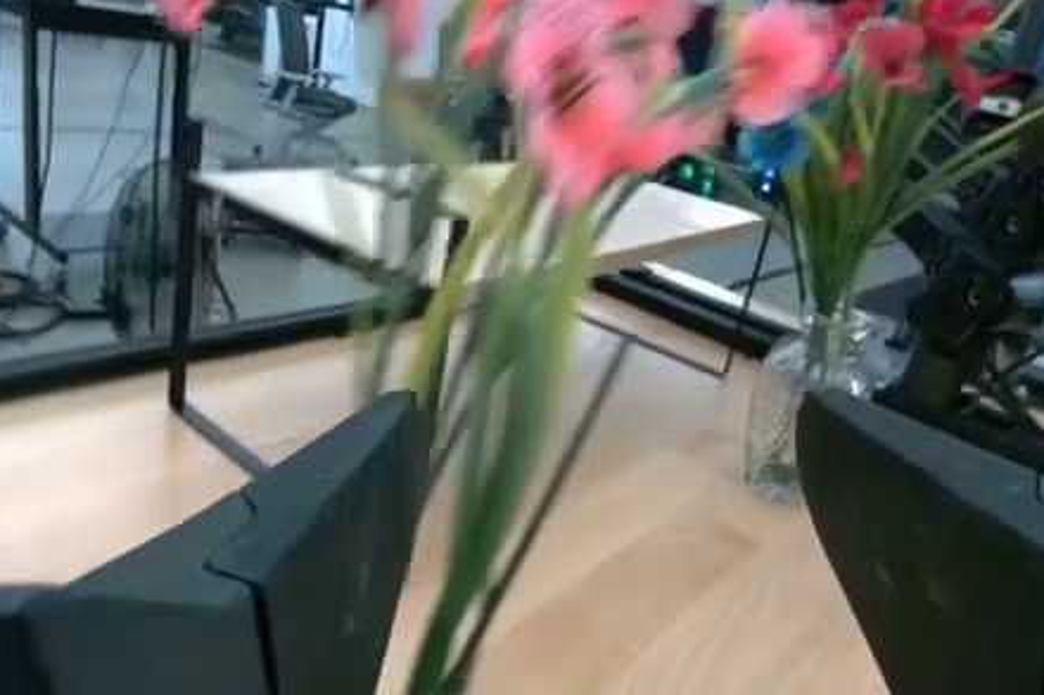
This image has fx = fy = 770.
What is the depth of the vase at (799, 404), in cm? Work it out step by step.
True size ≈ 13.1 cm
Opposite edges: (749, 485), (857, 312)
Size in pixels = √((857 − 749)² + (485 − 312)²) = 204 px
Distance from the camera = focal length × true size / size in pixels = 770 × 13.1 / 204 = 49.4 cm
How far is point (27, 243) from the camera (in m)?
2.667
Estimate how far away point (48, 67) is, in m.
2.415
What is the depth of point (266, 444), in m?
0.455
